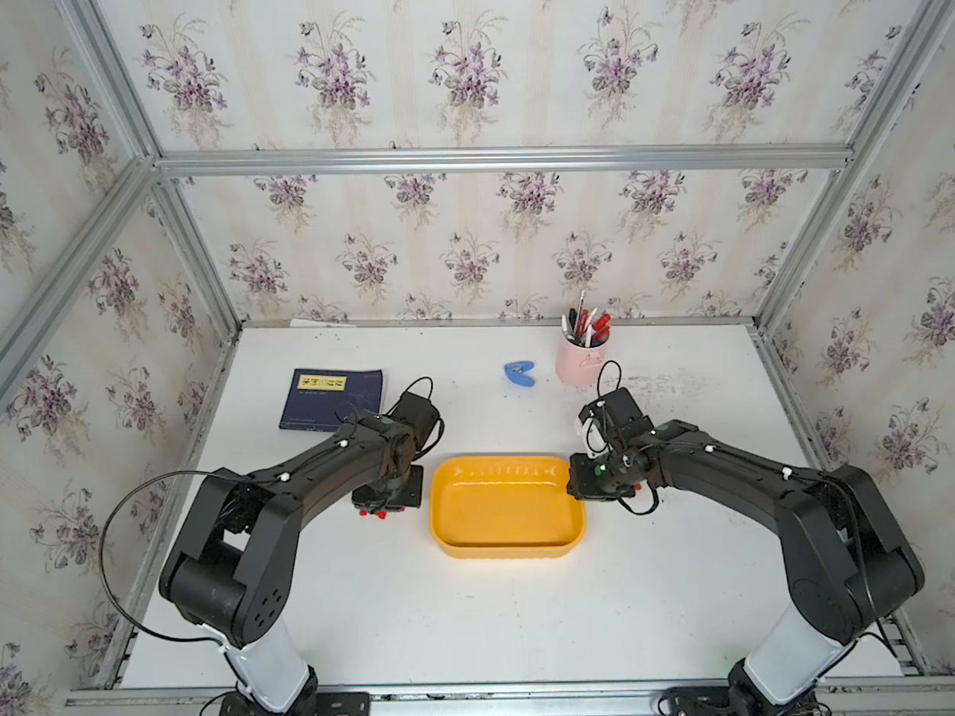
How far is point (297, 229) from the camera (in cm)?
109.3
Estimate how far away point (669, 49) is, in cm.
86.5
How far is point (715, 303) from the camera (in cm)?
125.2
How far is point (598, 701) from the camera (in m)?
0.770
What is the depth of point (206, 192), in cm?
102.0
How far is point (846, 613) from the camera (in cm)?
46.1
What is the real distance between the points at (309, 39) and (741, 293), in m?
0.968
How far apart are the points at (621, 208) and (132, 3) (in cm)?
83.8
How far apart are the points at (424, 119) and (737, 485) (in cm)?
74.7
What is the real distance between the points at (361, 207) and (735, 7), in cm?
67.8
